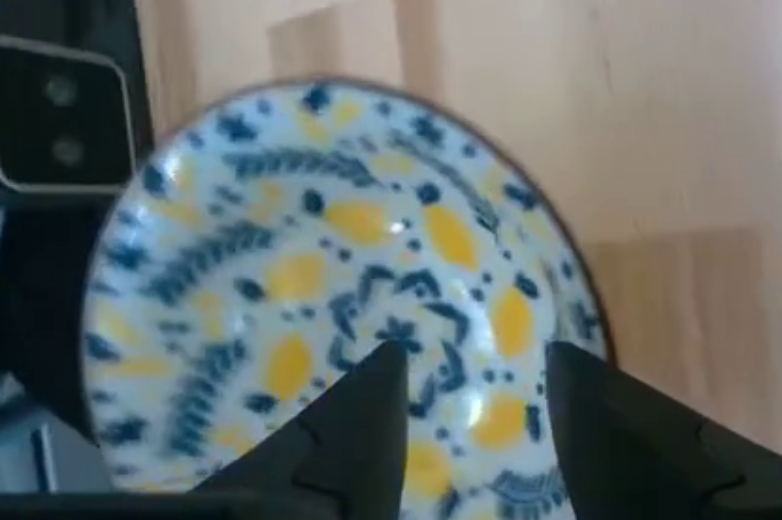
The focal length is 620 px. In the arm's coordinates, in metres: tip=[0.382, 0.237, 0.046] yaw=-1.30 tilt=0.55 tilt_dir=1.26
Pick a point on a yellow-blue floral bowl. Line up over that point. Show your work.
Yellow-blue floral bowl: at (436, 325)
Going straight down, the gripper lands at: (539, 333)
Gap right in the image ≈ -0.026 m
Gap up in the image ≈ 0.001 m
Image right, in the arm's axes = (cos(yaw), sin(yaw)) = (cos(-1.30), sin(-1.30)) = (0.267, -0.964)
Image up, in the arm's axes = (-sin(yaw), cos(yaw)) = (0.964, 0.267)
Move = gap right × image right + gap up × image up = -0.026 × (0.267, -0.964) + 0.001 × (0.964, 0.267) = (-0.006, 0.025) m
New position = tip + move = (0.382, 0.237) + (-0.006, 0.025) = (0.376, 0.262) m
Distance to move = √((-0.006)² + 0.025²) = 0.026 m
Already lined up (within 0.02 m)? 0.026 ≥ 0.02, so no
